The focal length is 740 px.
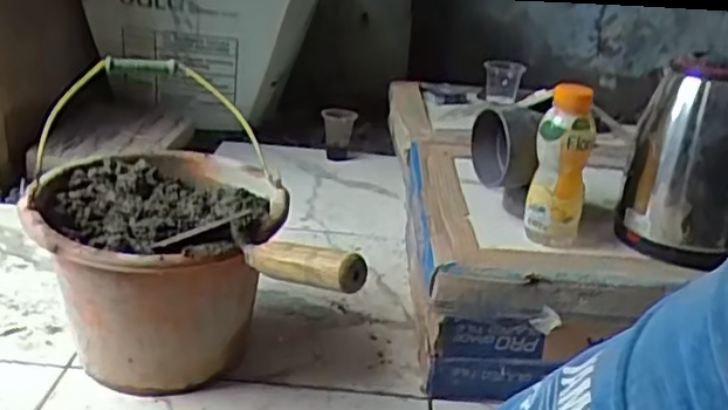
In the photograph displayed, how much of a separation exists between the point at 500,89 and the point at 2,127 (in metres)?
0.928

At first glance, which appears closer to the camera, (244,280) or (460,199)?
(244,280)

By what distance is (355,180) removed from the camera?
139.1 cm

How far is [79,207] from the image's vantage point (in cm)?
81.4

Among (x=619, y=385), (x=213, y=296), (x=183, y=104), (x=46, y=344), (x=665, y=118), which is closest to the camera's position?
(x=619, y=385)

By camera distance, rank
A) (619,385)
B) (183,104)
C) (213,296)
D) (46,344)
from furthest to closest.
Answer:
(183,104) > (46,344) > (213,296) > (619,385)

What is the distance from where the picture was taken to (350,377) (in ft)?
2.760

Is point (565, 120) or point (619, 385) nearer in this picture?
point (619, 385)

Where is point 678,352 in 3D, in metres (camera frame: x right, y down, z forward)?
(0.102, 0.047, 0.238)

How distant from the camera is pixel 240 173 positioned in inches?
35.23

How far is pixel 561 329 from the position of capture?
2.518ft

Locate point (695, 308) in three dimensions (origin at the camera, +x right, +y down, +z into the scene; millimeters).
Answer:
(110, 34, 245)

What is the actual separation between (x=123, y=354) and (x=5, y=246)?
17.52 inches

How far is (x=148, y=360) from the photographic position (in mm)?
761

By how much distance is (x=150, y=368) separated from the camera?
0.768 meters

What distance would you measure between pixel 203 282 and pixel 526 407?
467 millimetres

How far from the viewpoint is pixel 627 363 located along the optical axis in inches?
10.04

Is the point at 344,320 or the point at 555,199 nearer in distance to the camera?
the point at 555,199

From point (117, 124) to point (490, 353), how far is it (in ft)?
3.339

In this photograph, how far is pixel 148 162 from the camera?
916mm

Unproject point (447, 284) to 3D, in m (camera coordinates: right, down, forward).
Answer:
(0.086, 0.081, 0.760)

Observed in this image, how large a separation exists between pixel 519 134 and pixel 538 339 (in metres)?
0.235

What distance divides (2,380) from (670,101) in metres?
0.781
